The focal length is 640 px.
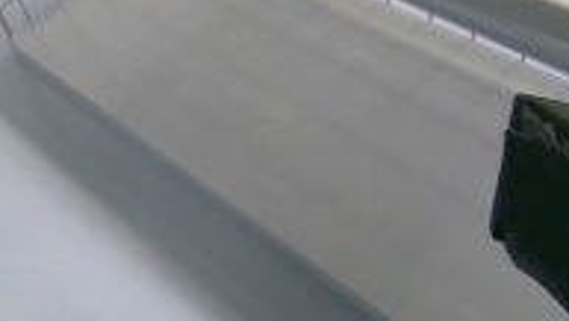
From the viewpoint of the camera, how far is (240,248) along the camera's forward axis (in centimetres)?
31.8

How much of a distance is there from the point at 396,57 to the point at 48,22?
0.21 meters

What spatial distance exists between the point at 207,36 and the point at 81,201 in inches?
4.77

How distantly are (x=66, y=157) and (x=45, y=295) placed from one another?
3.14 inches

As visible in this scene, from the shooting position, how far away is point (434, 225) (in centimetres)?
30.6

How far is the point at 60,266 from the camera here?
316 mm

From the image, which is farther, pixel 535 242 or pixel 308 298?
pixel 308 298

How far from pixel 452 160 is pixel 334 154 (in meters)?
0.05

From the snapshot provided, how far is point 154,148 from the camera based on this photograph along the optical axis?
1.092ft

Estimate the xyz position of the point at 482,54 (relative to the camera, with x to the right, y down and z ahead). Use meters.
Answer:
(0.100, -0.056, 0.355)

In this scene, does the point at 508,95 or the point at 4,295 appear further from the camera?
the point at 508,95

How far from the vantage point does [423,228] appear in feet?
1.00

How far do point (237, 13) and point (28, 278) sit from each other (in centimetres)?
19.2

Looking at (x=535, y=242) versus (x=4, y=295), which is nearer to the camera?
(x=535, y=242)

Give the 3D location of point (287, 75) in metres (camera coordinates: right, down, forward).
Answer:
(0.001, -0.047, 0.355)

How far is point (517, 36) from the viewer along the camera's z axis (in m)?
0.13

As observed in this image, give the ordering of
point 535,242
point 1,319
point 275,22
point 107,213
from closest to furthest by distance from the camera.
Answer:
point 535,242 → point 1,319 → point 107,213 → point 275,22

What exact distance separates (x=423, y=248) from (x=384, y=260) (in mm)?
17

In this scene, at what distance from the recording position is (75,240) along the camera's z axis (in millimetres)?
324

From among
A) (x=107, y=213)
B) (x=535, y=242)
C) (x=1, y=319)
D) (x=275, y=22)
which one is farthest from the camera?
(x=275, y=22)

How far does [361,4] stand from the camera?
1.242 ft

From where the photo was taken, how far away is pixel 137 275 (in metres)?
0.31

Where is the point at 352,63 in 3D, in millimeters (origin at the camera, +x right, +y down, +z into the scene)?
(35, -53, 357)
